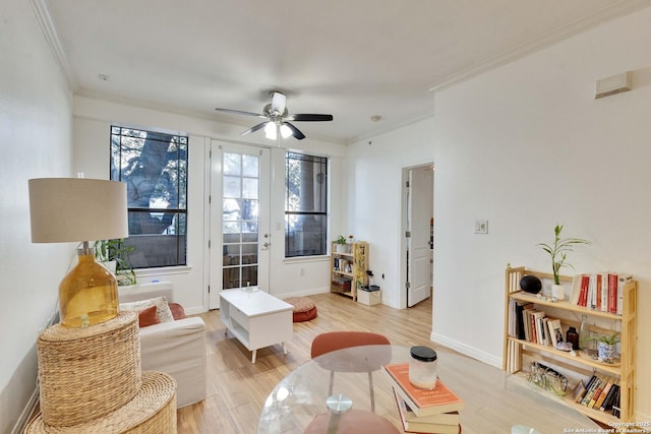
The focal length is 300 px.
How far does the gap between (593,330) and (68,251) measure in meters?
4.75

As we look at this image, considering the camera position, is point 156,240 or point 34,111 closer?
point 34,111

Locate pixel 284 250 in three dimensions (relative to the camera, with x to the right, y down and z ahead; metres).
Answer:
(-0.69, 0.56, 4.96)

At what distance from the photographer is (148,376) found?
1694 millimetres

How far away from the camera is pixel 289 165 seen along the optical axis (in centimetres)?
514

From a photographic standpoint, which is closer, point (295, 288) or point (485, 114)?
point (485, 114)

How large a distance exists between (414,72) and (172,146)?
3.25 meters

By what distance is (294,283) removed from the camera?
5.04 metres

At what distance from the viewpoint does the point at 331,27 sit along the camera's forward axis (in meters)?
2.25

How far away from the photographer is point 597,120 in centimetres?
210

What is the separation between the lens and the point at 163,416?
1.48 m

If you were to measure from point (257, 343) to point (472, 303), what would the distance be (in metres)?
2.04

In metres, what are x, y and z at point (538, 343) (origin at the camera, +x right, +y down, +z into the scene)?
(1.59, 0.94, 2.22)

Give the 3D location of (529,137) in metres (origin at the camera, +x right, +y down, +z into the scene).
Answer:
(1.67, -0.65, 2.45)

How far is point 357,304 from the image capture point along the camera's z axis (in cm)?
466

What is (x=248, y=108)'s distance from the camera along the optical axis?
12.6ft

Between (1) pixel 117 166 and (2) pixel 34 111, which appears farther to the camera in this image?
(1) pixel 117 166

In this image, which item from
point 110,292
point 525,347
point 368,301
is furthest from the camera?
point 368,301

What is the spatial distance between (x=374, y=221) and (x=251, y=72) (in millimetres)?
2888

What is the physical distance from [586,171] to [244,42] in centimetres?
277

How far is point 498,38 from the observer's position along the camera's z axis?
2.35 metres

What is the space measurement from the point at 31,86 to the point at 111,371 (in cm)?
187

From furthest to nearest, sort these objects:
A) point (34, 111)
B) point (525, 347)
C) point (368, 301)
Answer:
point (368, 301) > point (525, 347) > point (34, 111)
